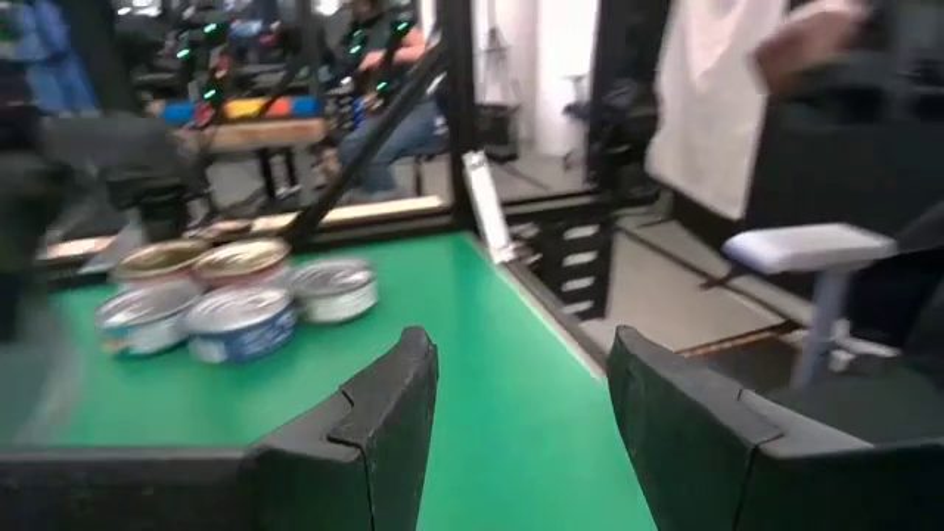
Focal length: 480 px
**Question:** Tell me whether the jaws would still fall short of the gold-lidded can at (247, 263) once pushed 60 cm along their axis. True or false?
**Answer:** false

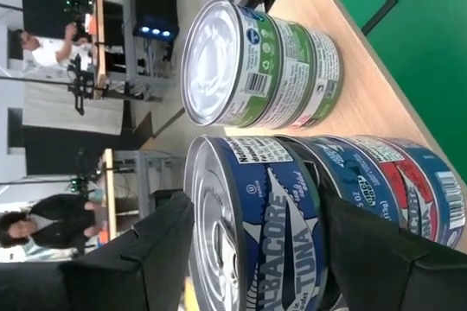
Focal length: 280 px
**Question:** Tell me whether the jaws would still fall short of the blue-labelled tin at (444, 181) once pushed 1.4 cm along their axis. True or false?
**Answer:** true

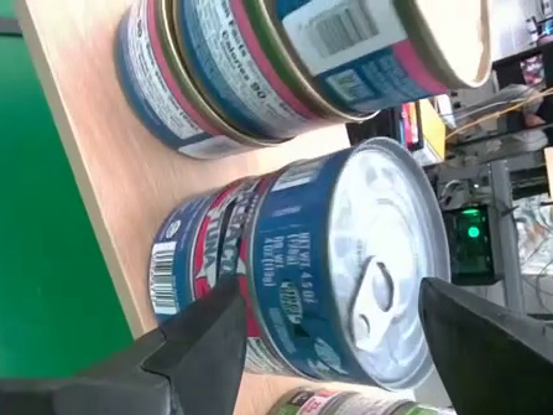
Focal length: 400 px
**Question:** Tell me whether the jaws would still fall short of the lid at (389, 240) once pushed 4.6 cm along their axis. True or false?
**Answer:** false

